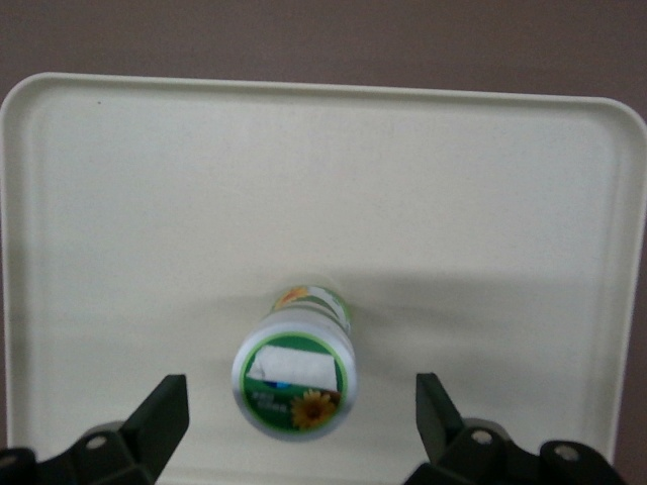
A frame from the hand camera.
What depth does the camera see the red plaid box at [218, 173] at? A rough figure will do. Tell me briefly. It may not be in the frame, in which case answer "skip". skip
What's the distance between the surface at [133, 343] and the surface at [280, 283]? A rough figure will do. Tell me briefly. Close to 104 mm.
Let me know the depth of the cream tray at [484, 202]. A rough figure will do. Tell me briefly. It may not be in the frame, in which case answer "skip". Estimated at 235 mm.
distance camera the green gum
A rough figure will do. Tell me briefly. It may not be in the frame, in which case answer "skip". I'd estimate 163 mm.
Tell me how far into the scene the surface at [171, 159] sits, measured from the camera. A rough figure will do. Tell me briefly. About 239 mm from the camera.
